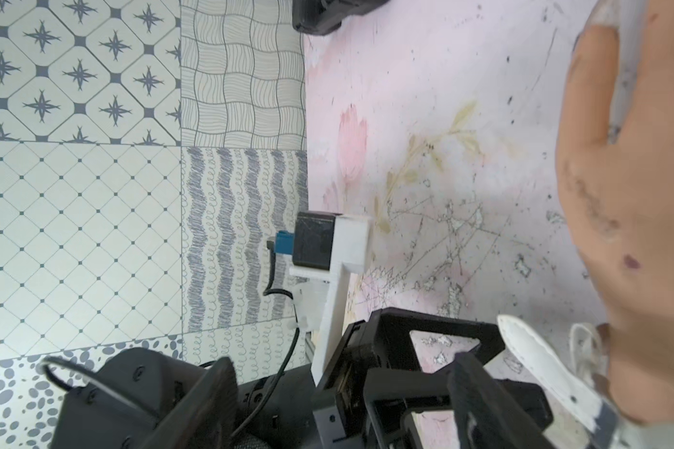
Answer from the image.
Question: Give the end-effector-frame move to the strap at pixel 663,448, all three parts. Roughly is fine.
Answer: right by 4 inches, down by 1 inch and back by 0 inches

